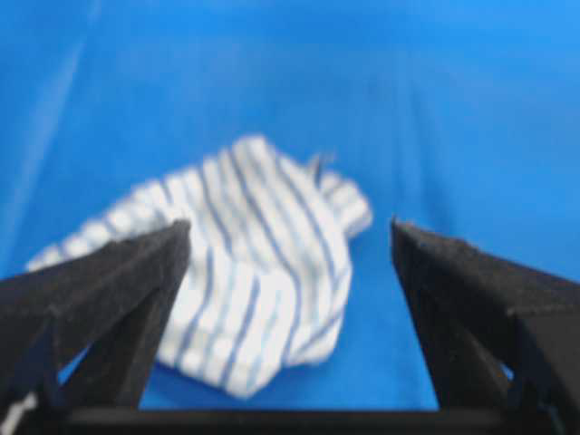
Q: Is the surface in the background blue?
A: Yes, the background surface is blue.
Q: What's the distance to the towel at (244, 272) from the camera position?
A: The scene depth at the towel at (244, 272) is 0.325 metres.
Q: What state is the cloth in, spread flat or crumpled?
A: Crumpled and loosely bunched
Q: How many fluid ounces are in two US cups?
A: 16 fluid ounces
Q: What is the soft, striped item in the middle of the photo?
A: It is a piece of cloth that looks like a towel.
